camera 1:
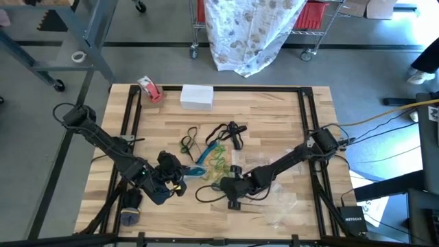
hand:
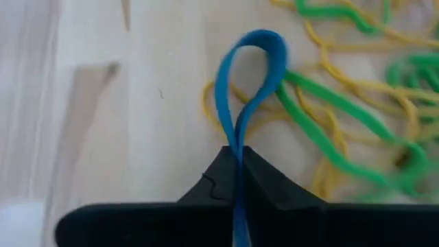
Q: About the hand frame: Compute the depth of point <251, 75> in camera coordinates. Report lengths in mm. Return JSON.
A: {"value_mm": 118}
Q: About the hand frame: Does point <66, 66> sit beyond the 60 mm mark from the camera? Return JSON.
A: {"value": true}
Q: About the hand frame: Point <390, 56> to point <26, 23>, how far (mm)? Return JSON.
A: {"value_mm": 209}
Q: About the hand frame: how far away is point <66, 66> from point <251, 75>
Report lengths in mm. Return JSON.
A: {"value_mm": 105}
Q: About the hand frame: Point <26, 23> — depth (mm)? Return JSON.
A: {"value_mm": 134}
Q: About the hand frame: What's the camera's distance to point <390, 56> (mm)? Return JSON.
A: {"value_mm": 116}
